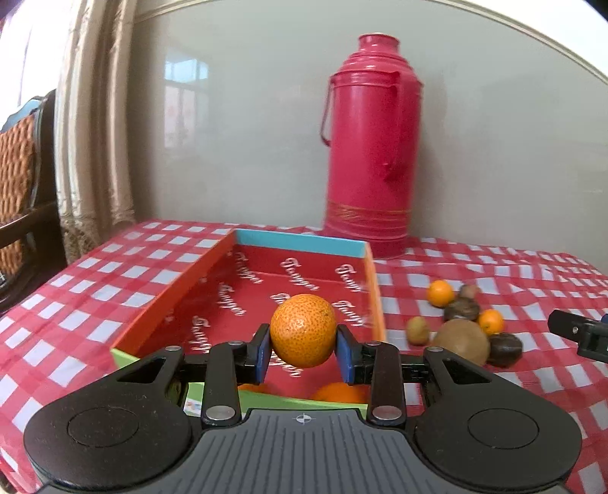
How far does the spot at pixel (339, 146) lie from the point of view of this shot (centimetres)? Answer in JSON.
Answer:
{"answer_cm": 40.1}
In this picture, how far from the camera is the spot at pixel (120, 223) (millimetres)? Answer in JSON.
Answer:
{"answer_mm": 564}
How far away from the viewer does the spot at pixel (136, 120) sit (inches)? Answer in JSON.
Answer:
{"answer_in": 21.3}
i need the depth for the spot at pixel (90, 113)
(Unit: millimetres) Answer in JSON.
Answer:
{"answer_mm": 426}
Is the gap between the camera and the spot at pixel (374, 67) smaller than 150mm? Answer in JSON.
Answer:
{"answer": false}
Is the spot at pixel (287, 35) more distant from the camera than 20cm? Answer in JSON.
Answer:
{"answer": true}
